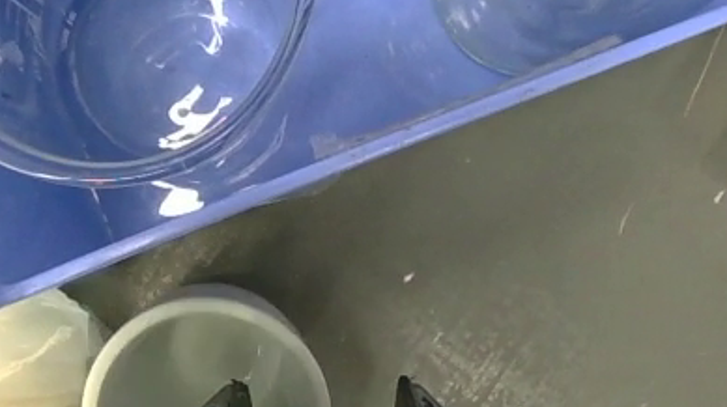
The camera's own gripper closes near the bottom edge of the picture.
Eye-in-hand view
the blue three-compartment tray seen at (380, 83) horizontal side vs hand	right
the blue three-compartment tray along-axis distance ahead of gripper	0.06 metres
